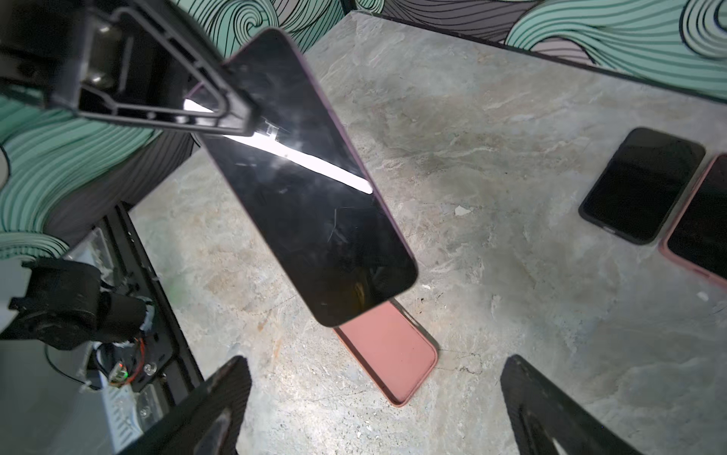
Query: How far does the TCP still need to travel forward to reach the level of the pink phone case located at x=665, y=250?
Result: Still 6.6 in.
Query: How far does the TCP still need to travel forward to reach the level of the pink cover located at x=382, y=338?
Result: Still 6.3 in.
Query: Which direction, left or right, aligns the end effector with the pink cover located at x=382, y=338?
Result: I'd say right.
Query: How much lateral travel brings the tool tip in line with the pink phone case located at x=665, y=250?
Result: 12.4 in right.
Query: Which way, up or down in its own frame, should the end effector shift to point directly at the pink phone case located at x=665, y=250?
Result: Shift down.
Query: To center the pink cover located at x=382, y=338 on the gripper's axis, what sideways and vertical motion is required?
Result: It's 0.5 in right and 6.8 in down in the gripper's frame.
